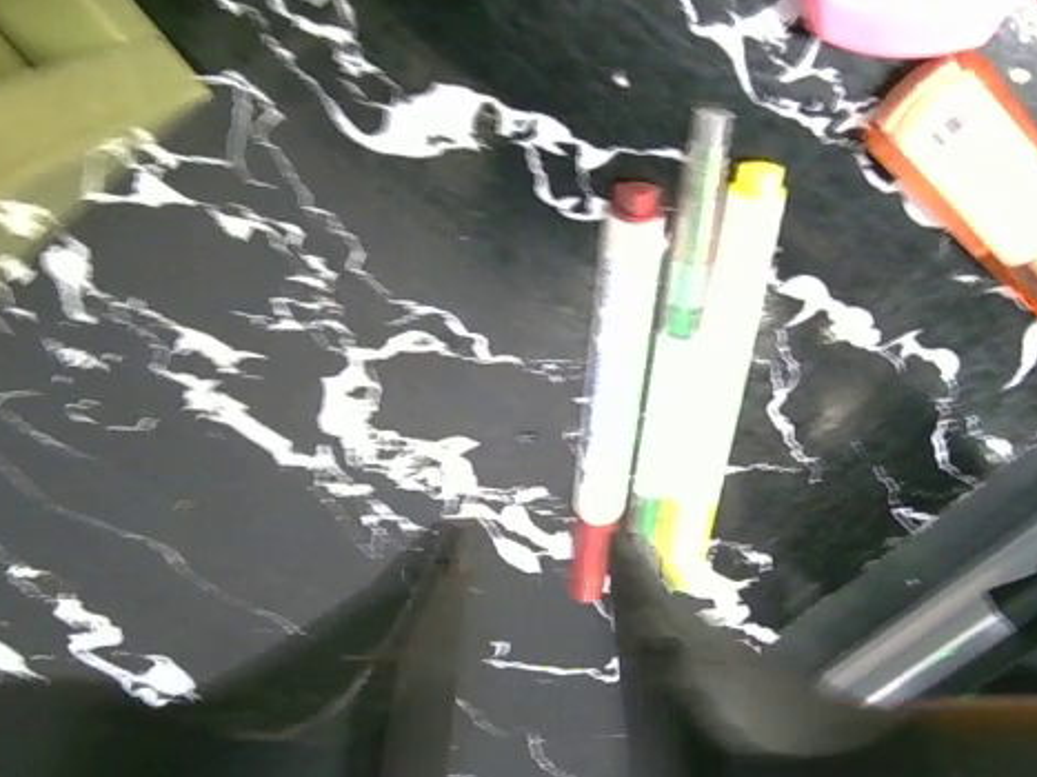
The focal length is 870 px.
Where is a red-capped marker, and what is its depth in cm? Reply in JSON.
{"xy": [633, 227], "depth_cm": 19.9}
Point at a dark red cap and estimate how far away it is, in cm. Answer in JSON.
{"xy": [589, 538], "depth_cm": 25.2}
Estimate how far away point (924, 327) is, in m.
0.218
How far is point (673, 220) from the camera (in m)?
0.203
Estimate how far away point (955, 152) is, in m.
0.181
